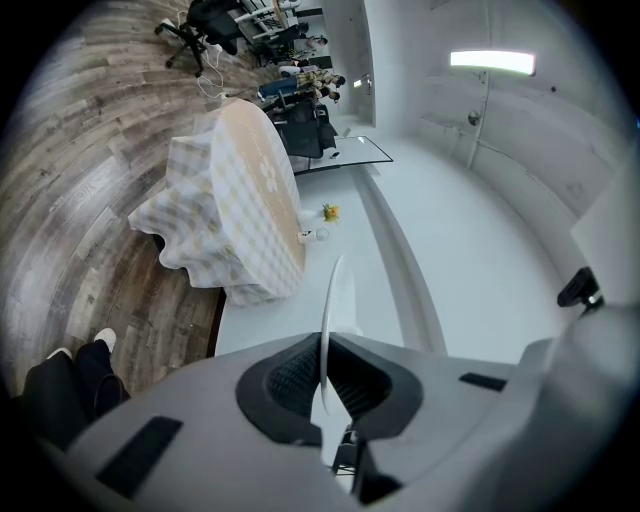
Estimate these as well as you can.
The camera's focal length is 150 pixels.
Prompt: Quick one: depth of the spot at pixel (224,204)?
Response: 0.336m.

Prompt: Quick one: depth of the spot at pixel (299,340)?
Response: 0.091m.

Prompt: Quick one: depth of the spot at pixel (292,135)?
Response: 1.314m.

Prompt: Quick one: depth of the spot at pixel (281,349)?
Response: 0.078m.

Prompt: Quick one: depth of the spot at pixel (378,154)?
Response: 1.461m.

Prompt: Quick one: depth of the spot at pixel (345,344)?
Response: 0.085m.

